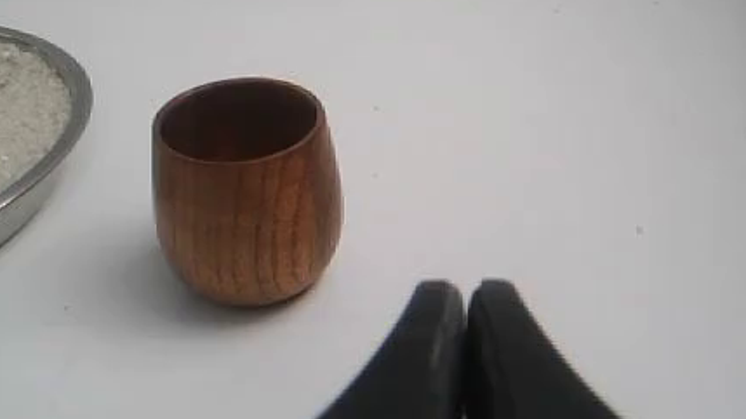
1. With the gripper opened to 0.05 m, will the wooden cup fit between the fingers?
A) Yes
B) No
B
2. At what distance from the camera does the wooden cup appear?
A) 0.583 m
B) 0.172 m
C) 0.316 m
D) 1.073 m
C
